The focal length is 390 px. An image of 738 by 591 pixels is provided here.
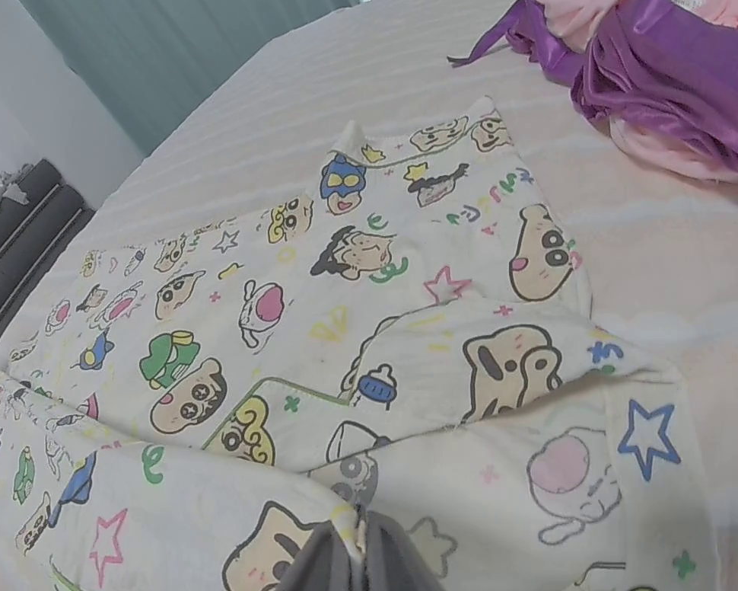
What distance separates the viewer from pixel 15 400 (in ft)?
0.863

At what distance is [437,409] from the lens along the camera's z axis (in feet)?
0.503

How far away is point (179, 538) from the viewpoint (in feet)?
0.430

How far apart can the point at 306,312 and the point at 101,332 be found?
24.6 cm

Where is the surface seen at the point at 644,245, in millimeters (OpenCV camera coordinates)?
(139, -26, 176)

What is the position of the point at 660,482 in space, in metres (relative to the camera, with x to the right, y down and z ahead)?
(0.093, 0.057, 0.099)

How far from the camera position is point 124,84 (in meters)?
1.762

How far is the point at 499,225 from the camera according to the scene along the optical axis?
196mm

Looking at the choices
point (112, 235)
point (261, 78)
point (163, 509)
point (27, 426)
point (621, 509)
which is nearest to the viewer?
point (621, 509)

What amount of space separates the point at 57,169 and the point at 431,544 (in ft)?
7.670

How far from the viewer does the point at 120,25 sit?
4.874ft

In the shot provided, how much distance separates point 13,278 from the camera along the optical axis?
1433 mm

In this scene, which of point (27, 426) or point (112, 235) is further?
point (112, 235)

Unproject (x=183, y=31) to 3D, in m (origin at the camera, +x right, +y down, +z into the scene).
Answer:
(-0.853, -1.257, 1.542)

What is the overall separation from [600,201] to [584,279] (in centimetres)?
6.9

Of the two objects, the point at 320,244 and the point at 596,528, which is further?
the point at 320,244

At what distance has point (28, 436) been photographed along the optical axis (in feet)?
0.741

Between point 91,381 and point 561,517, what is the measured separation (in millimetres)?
336

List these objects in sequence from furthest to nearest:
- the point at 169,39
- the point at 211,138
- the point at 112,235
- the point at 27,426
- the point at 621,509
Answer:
the point at 169,39
the point at 211,138
the point at 112,235
the point at 27,426
the point at 621,509

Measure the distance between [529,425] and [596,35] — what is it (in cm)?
28.1

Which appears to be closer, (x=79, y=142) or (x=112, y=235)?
(x=112, y=235)

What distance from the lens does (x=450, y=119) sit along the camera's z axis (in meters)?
0.329

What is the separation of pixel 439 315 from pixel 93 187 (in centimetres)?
231.7
